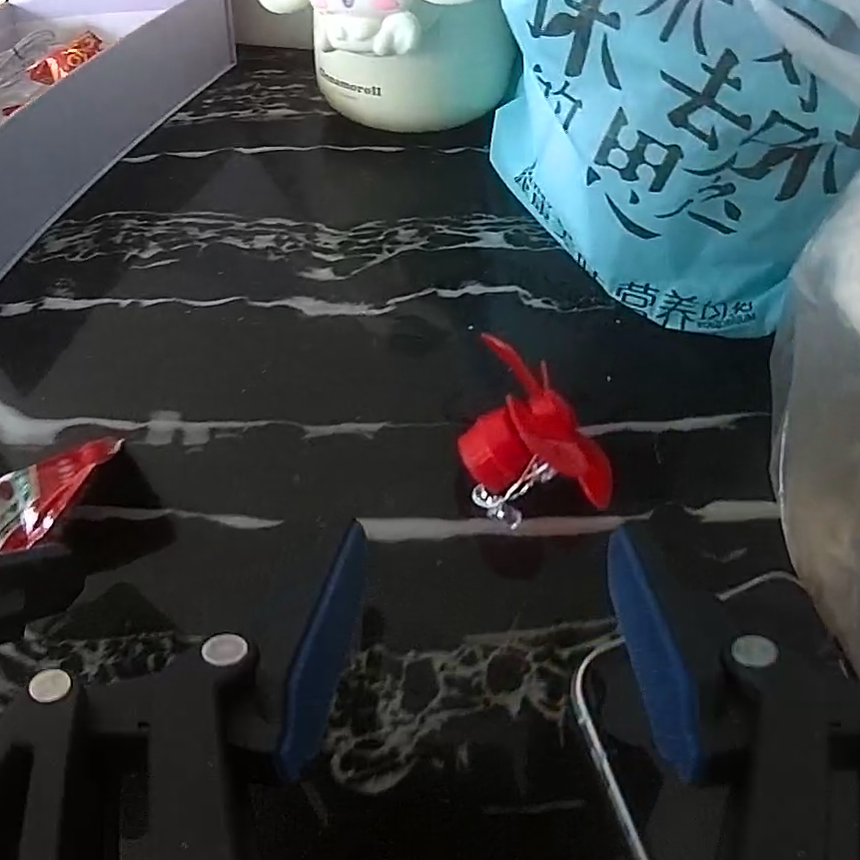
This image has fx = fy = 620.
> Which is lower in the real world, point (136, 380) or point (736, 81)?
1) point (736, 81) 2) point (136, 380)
2)
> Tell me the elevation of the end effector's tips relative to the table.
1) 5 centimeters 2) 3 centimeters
2)
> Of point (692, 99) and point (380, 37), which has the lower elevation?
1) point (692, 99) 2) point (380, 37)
2)
